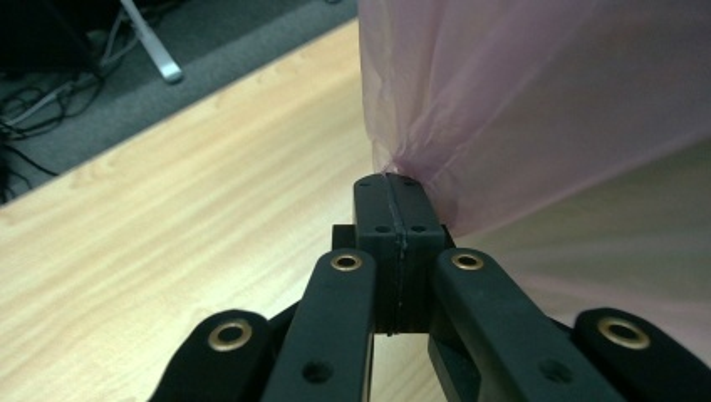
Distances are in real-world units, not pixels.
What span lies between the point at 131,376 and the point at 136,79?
156.3 centimetres

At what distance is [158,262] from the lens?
8.88 inches

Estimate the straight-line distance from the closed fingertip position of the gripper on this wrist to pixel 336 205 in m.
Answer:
0.127

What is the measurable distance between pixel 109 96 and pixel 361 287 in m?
1.681

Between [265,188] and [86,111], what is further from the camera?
[86,111]

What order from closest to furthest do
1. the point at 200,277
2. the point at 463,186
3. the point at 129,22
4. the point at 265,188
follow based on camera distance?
1. the point at 463,186
2. the point at 200,277
3. the point at 265,188
4. the point at 129,22

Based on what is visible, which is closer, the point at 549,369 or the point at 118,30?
the point at 549,369

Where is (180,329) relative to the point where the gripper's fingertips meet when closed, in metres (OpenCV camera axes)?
(-0.107, 0.069, 0.089)

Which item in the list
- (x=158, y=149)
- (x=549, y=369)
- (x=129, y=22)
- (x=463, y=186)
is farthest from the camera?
(x=129, y=22)

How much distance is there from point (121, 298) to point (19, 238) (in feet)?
0.332

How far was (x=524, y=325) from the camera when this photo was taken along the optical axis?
0.058 metres

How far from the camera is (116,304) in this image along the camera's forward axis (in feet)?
0.698

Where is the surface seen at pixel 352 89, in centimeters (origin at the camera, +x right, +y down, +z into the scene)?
(-0.2, -9.2, 30.0)

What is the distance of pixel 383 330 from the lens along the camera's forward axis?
0.294ft

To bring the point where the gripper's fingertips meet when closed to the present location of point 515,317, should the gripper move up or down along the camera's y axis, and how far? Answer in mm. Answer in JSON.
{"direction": "down", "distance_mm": 17}

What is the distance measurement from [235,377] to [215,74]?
5.066 feet

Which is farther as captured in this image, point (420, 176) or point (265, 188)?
point (265, 188)

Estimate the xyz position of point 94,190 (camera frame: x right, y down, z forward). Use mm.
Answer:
(-191, -8, 264)

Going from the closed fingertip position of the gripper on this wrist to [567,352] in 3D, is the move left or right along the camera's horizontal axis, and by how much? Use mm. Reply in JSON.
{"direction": "right", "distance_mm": 21}

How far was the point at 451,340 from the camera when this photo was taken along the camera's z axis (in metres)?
0.076

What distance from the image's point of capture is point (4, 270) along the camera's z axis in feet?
0.766

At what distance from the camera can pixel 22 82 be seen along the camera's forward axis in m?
1.464

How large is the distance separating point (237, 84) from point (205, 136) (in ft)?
0.206

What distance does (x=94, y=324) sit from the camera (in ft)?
0.680

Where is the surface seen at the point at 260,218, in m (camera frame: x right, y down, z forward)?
(-0.061, 0.011, 0.236)

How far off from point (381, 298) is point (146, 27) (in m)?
1.840

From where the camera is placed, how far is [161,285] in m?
0.217
